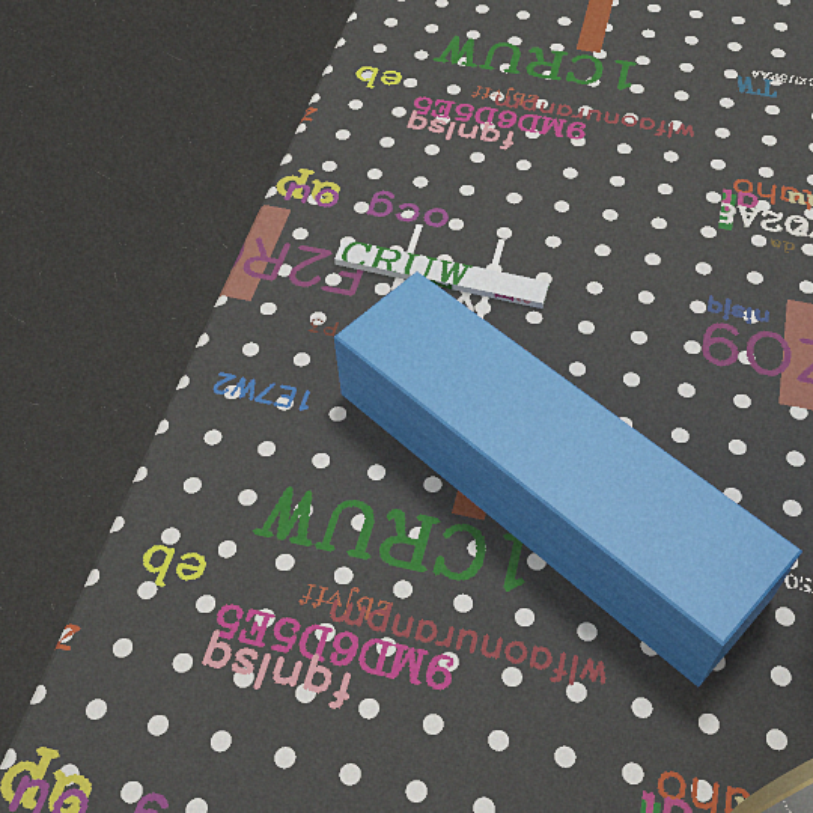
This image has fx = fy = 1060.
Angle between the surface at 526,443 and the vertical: 90°
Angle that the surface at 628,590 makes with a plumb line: 0°
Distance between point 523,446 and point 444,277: 10 centimeters
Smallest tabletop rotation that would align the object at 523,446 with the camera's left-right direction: 44°
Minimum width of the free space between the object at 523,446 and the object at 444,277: 2 centimeters
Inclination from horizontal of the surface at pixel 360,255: 1°
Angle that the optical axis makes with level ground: 56°
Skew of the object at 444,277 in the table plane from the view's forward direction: 71°
